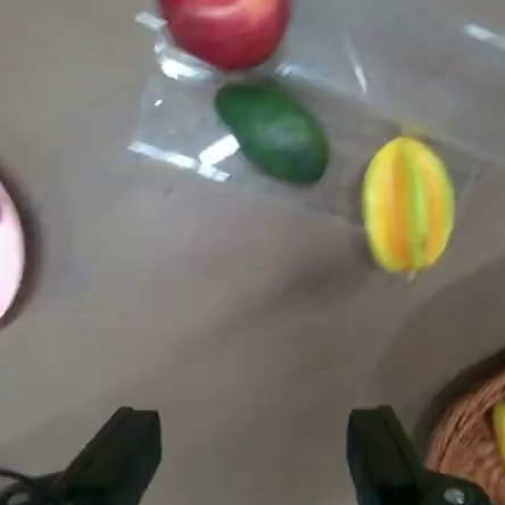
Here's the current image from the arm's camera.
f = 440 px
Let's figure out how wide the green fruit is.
5.6 cm
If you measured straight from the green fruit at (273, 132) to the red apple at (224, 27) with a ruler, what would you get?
9.4 cm
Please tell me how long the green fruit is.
10.0 cm
